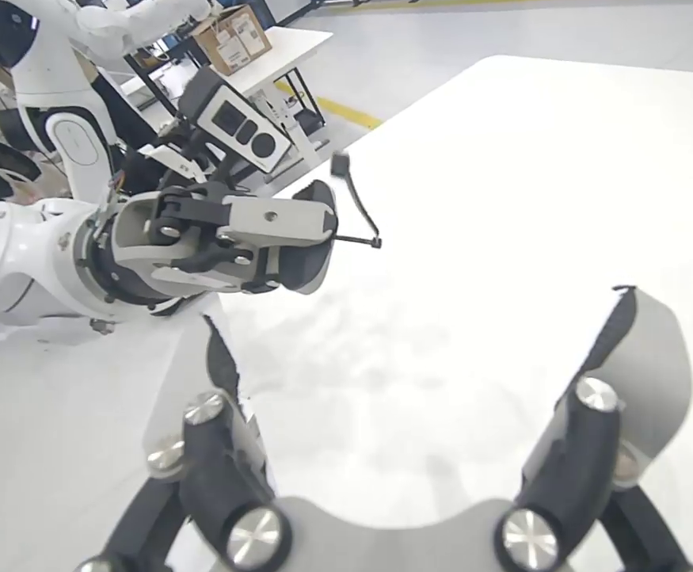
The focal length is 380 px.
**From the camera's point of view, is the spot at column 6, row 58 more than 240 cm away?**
No

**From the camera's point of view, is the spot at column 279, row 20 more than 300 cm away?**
Yes

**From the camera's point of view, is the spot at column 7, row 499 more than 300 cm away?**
No

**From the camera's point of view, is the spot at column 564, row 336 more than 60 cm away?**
No

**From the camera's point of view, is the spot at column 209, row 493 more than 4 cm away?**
Yes

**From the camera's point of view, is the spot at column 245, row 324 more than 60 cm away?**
No

